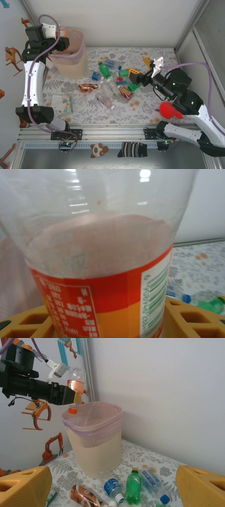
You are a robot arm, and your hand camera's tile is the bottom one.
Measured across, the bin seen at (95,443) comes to 0.241 meters.
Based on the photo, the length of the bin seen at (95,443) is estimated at 0.386 meters.
